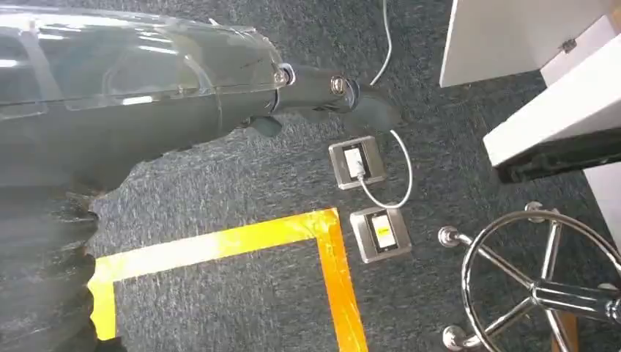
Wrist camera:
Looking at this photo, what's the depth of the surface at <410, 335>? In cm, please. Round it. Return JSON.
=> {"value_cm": 66}
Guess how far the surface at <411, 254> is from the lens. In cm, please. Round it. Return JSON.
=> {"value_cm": 70}
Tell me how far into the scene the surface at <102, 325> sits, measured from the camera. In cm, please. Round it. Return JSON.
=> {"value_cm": 70}
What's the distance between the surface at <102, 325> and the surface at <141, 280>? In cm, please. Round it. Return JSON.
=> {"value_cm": 13}
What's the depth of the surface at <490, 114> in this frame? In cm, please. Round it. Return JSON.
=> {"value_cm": 76}
